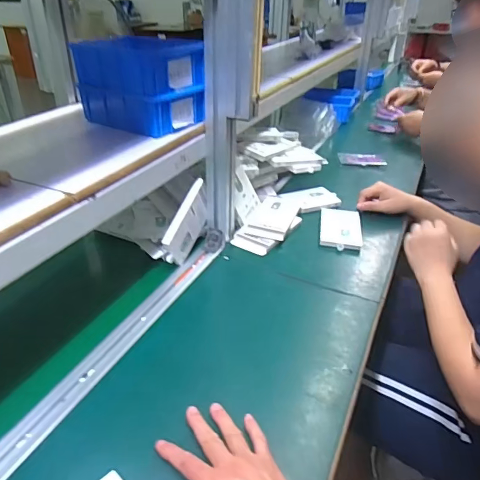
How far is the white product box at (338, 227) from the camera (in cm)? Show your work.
Opposite edges: (319, 233), (362, 233)
Real size ≈ 8.7 cm
Size in pixels = 362 - 319 = 43 px
Focal length ≈ 410 px
Distance from the camera = focal length * real size / size in pixels = 410 * 8.7 / 43 = 83.0 cm
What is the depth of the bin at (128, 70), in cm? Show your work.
Opposite edges: (74, 66), (204, 66)
Real size ≈ 20.8 cm
Size in pixels = 204 - 74 = 130 px
Distance from the camera = focal length * real size / size in pixels = 410 * 20.8 / 130 = 65.6 cm
